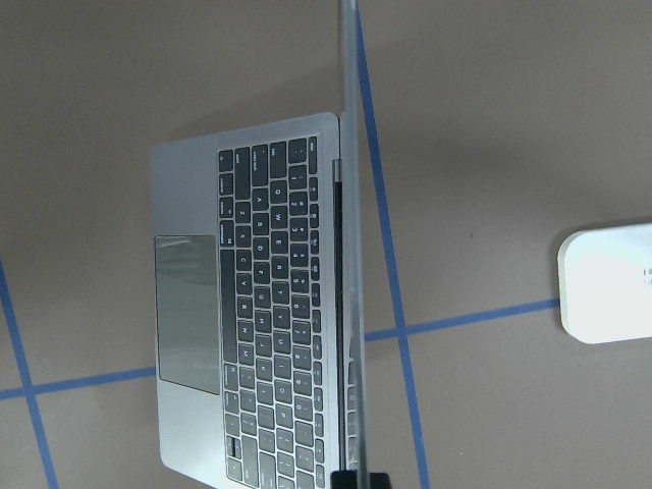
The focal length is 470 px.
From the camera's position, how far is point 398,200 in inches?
18.92

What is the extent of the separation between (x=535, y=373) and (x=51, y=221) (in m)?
0.529

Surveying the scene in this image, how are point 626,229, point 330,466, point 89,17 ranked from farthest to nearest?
point 626,229 → point 89,17 → point 330,466

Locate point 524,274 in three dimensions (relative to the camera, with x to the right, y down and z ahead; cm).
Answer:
(20.8, 3.0, 49.7)

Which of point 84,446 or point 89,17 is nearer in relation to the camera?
point 89,17

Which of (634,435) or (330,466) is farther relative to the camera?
(634,435)

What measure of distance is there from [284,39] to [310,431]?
0.361 metres

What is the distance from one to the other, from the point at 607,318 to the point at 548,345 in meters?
0.066

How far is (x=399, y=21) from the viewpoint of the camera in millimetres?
466

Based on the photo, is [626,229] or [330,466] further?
[626,229]

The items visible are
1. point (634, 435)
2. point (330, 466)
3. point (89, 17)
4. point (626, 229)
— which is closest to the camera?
point (330, 466)

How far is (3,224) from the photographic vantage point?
475 millimetres

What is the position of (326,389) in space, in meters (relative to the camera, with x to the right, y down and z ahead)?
(0.000, 0.098, 0.325)

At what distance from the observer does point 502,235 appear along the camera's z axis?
492 millimetres

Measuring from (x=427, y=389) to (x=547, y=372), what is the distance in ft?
0.434

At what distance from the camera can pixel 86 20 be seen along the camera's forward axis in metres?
0.457

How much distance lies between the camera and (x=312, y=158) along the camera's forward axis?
33.2 centimetres

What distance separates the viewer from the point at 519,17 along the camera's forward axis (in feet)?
1.541

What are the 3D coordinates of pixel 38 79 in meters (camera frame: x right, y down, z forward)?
(-0.282, -0.163, 0.461)

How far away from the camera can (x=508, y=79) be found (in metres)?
0.475

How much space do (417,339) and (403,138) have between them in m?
0.209

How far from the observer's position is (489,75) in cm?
47.4

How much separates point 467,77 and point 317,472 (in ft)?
1.267
